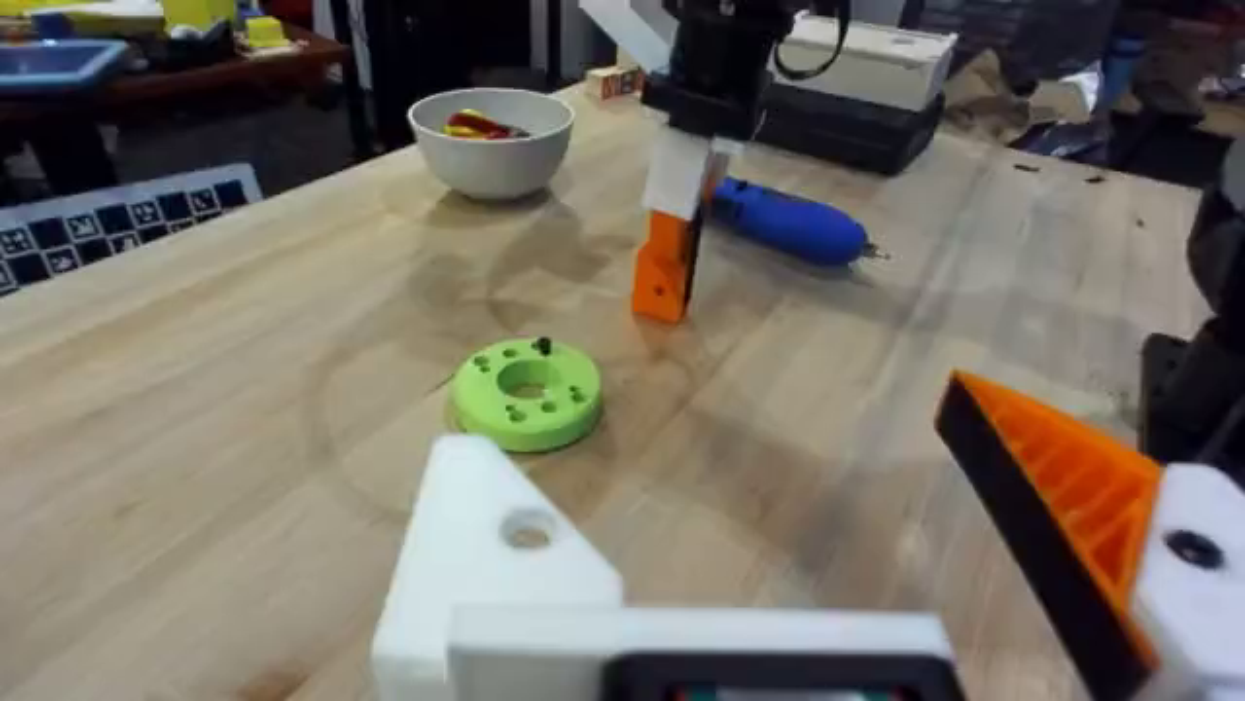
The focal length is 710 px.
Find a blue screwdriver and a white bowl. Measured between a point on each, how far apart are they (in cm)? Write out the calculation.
Blue screwdriver: pixel (788, 222), depth ~ 58.9 cm
White bowl: pixel (502, 168), depth ~ 61.4 cm
Difference in the image plane ~ 24.7 cm
Depth difference = 61.4 - 58.9 = 2.5 cm
Distance = sqrt(difference in the image plane**2 + depth difference**2) = sqrt(24.7**2 + 2.5**2) = 24.8 cm
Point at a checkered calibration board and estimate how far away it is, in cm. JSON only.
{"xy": [63, 232], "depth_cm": 128.6}
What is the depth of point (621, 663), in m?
0.102
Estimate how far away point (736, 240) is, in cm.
63.0
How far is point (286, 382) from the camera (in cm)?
44.2
